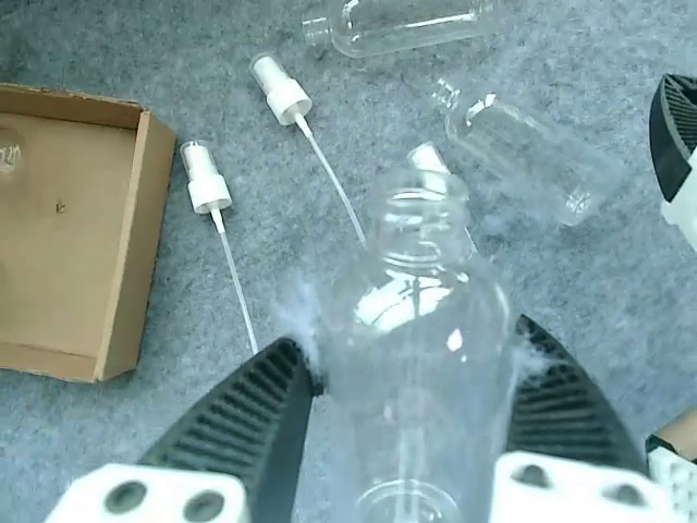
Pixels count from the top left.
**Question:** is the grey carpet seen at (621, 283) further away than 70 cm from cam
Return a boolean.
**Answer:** False

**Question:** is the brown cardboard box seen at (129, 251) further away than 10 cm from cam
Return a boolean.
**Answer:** True

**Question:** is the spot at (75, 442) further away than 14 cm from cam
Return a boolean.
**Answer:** True

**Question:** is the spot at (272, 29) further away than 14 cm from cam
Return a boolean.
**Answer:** True

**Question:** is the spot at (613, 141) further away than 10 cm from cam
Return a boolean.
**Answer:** True

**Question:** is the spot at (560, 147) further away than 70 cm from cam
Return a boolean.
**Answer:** False

